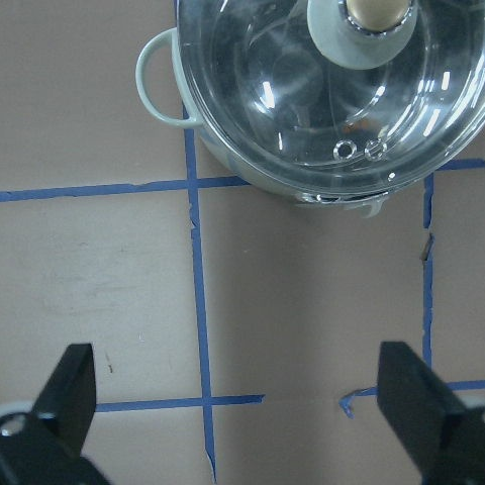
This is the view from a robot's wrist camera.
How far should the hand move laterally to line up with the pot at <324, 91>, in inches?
right: 3.6
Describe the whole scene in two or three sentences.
A pale pot with a clear lid sits at the top of the view on a brownish-grey surface marked with lines of blue tape. The dark fingers of a gripper reach in from the two bottom corners.
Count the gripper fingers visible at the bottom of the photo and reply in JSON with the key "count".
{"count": 2}
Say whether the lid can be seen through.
Yes, it is transparent.
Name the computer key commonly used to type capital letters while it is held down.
The Shift key
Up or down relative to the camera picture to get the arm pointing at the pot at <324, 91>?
up
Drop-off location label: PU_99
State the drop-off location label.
PU_99
